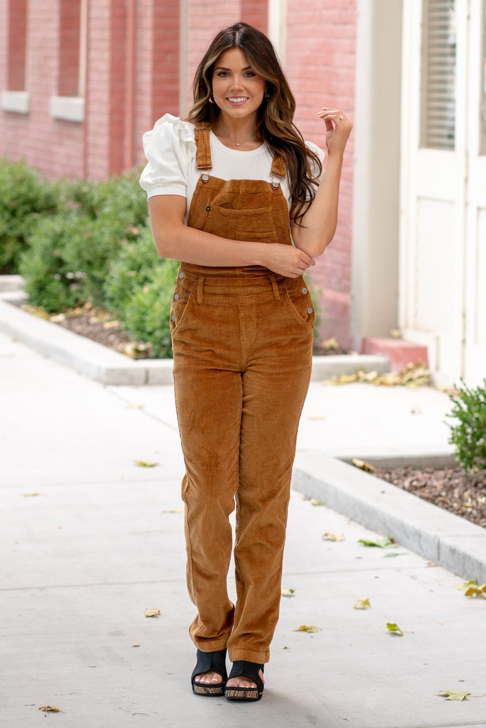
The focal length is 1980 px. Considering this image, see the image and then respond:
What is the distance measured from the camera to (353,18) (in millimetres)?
15072

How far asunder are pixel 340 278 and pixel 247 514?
32.9 ft

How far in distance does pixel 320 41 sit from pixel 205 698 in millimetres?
10639

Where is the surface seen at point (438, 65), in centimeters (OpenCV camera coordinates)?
(140, -214, 1420)

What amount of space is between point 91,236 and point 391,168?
4343 millimetres

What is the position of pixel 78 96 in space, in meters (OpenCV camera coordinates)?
(-2.24, -3.64, 26.94)

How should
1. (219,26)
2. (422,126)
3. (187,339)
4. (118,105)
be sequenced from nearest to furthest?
1. (187,339)
2. (422,126)
3. (219,26)
4. (118,105)

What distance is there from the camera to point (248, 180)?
5.65 m

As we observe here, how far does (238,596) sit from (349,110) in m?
9.67

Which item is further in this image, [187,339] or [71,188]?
[71,188]

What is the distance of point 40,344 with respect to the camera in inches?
642

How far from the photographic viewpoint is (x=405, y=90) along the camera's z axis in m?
14.8

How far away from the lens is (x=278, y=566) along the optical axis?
6023mm

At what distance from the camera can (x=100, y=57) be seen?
902 inches

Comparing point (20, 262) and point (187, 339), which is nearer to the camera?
point (187, 339)

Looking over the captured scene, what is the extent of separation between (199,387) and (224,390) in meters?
0.08

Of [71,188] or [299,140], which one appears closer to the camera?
[299,140]

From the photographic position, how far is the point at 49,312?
62.8 feet

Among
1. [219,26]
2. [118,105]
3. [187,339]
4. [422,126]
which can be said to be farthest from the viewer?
[118,105]

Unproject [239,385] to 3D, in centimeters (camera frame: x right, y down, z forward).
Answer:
(-1, 6, 576)

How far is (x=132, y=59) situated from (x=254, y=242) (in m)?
16.7

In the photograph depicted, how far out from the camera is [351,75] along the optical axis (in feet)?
50.0

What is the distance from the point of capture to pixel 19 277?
867 inches
